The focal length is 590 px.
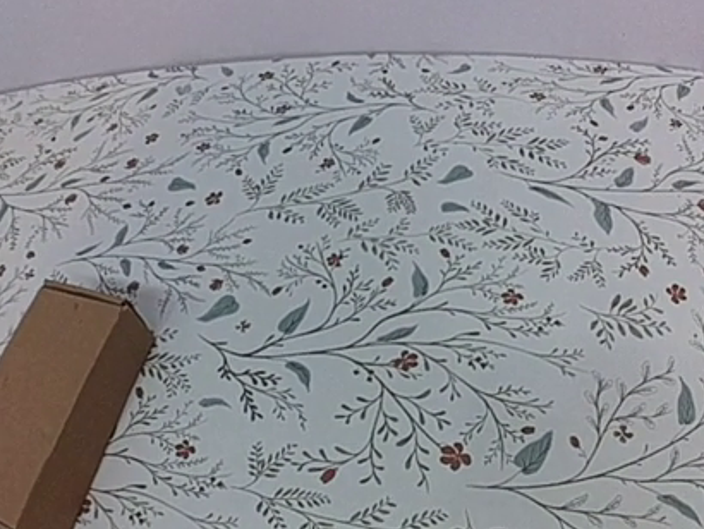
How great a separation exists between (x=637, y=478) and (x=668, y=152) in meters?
0.314

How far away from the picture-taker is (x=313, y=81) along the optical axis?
0.619 metres

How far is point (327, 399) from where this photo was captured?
383 mm

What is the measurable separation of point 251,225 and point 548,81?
336 mm

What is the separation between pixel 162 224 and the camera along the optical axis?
514mm

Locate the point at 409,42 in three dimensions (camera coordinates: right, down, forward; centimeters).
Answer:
(6.1, -24.9, 62.1)

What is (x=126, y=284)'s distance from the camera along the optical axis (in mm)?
475

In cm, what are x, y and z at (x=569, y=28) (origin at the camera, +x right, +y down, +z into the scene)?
(22.8, -25.6, 56.5)

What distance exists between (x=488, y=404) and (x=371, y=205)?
200mm

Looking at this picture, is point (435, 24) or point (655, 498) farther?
point (435, 24)

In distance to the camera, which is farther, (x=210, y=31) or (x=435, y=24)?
(x=210, y=31)

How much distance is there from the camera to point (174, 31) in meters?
0.654

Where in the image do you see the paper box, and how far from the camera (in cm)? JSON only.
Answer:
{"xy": [47, 411], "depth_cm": 34.9}

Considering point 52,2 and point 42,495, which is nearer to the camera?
point 42,495

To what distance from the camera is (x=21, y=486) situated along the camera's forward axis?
31.6 centimetres

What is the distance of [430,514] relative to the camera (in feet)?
1.065

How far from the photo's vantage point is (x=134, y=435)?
1.269 ft

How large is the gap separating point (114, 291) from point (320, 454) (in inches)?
9.29
